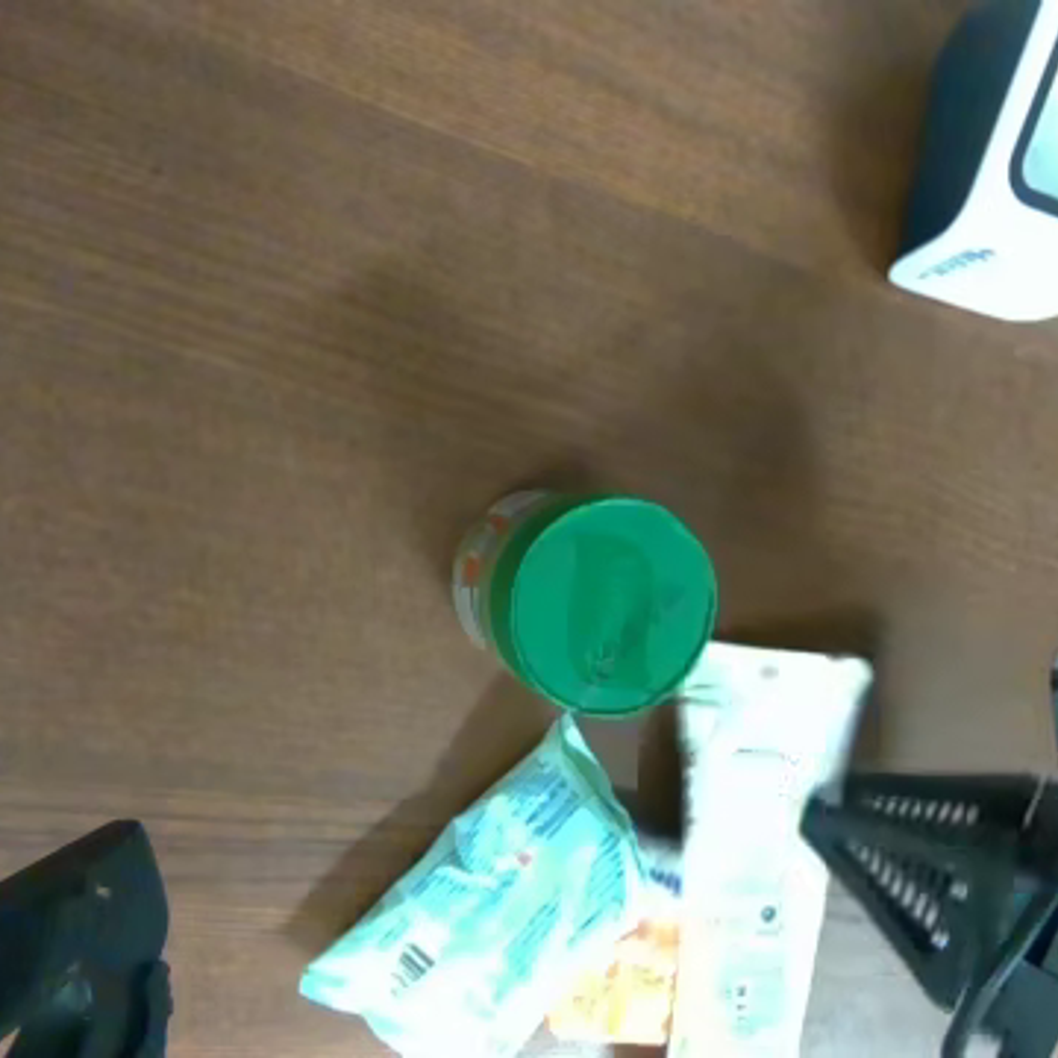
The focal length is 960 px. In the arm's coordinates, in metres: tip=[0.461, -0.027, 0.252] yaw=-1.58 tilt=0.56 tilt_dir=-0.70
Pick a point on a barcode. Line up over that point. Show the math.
Barcode: at (412, 965)
Going straight down, the gripper lands at: (358, 599)
Offset right in the image ~ 0.016 m
Offset up in the image ~ -0.125 m
Image right, in the arm's axes = (cos(yaw), sin(yaw)) = (cos(-1.58), sin(-1.58)) = (-0.009, -1.000)
Image up, in the arm's axes = (-sin(yaw), cos(yaw)) = (1.000, -0.009)
Move = offset right * image right + offset up * image up = 0.016 * (-0.009, -1.000) + (-0.125) * (1.000, -0.009) = (-0.125, -0.015) m
Goal = tip + move = (0.461, -0.027) + (-0.125, -0.015) = (0.336, -0.042) m
Distance to move = sqrt((-0.125)**2 + (-0.015)**2) = 0.126 m
Lined up before moving (within 0.02 m)? 0.126 >= 0.02, so no
